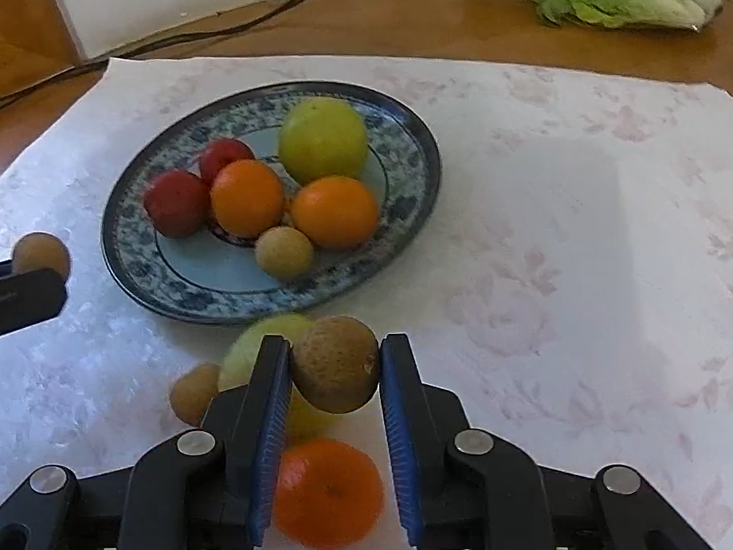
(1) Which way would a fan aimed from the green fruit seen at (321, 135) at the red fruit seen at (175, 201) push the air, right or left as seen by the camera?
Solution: Left.
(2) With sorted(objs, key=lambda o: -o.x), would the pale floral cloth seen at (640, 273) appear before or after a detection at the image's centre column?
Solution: Before.
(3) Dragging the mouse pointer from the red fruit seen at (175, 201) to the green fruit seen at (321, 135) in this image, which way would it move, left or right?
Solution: Right.
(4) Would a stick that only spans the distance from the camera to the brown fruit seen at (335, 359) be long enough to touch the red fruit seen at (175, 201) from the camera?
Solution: No.
